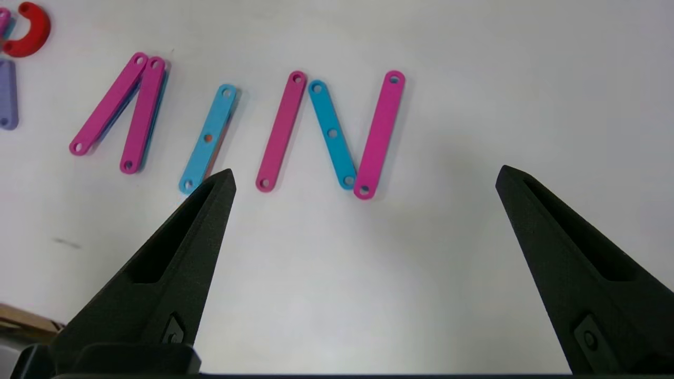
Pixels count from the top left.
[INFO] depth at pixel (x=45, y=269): 0.35 m
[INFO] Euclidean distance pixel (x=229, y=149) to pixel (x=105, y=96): 0.15 m
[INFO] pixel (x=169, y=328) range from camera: 0.08 m
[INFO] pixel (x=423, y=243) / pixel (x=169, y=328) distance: 0.26 m
